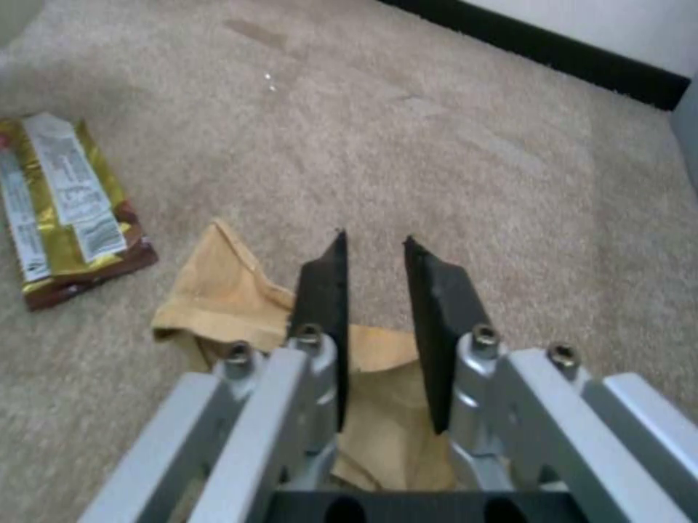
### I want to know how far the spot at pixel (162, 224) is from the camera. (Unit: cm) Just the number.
28.5

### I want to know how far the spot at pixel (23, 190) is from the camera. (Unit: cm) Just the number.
27.1

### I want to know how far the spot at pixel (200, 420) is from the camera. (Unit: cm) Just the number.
6.4

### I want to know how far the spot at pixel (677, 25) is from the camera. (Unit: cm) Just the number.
61.9

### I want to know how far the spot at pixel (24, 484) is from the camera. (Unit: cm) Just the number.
16.7

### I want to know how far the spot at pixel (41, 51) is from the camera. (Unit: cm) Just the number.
42.7

